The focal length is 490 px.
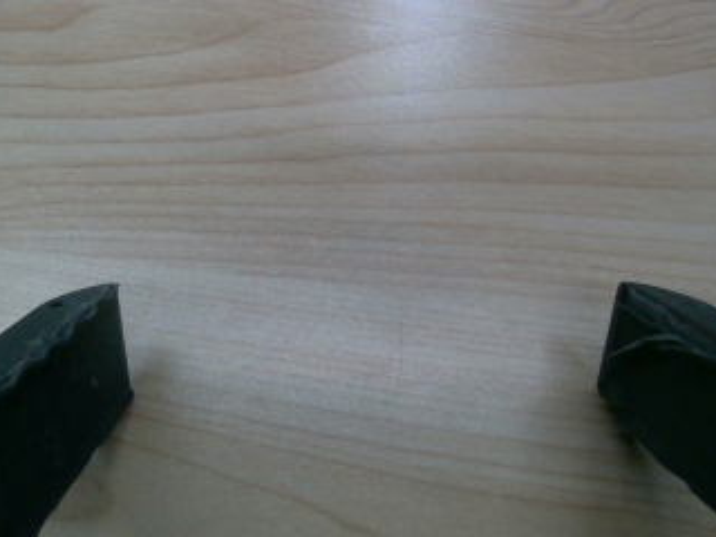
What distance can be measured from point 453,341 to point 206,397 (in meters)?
0.05

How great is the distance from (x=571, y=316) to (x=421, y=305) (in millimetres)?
32

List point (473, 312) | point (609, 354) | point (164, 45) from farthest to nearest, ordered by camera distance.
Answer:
point (164, 45) > point (473, 312) > point (609, 354)

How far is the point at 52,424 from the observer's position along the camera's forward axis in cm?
5.8

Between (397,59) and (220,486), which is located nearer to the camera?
(220,486)

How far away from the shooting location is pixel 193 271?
107 millimetres

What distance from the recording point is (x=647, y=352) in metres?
0.08

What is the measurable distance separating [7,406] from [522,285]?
0.318ft

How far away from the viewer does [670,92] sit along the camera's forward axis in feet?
0.47

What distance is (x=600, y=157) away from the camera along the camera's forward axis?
129mm

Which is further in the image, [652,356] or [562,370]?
[562,370]

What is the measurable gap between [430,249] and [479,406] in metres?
0.04

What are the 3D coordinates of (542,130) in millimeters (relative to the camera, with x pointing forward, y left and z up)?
(132, -48, 36)

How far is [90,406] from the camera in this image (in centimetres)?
6.6

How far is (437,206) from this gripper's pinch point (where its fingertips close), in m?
0.03

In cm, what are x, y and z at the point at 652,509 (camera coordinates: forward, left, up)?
(9.1, -5.3, -4.3)

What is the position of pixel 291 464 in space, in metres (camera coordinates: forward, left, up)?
(0.090, 0.013, -0.037)

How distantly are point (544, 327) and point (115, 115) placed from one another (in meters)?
0.12

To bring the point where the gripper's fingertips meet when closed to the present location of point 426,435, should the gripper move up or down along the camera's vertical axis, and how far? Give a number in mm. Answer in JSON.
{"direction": "down", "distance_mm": 26}

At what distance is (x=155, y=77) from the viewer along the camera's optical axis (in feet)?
0.43

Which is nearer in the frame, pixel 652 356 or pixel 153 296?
pixel 652 356

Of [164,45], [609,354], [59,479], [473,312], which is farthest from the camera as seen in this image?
[164,45]

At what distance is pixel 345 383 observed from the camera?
98 mm

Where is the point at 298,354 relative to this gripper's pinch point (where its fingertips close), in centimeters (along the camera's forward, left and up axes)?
(-1.3, 1.3, -1.1)

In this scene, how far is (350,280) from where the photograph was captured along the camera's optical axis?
10.8 centimetres

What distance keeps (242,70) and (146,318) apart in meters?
0.08

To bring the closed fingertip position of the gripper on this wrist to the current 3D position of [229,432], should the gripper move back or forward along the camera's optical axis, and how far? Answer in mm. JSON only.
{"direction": "back", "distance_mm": 21}
